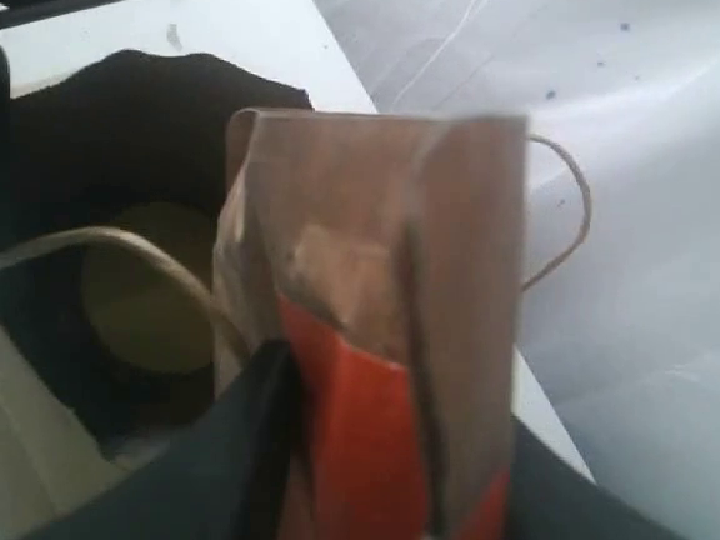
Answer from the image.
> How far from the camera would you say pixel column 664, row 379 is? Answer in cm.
66 cm
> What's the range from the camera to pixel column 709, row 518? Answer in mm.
663 mm
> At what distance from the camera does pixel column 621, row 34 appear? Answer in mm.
587 mm
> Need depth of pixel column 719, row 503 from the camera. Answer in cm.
65 cm
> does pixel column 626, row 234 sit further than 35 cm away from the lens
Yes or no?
Yes
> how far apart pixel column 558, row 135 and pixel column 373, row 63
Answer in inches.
11 in
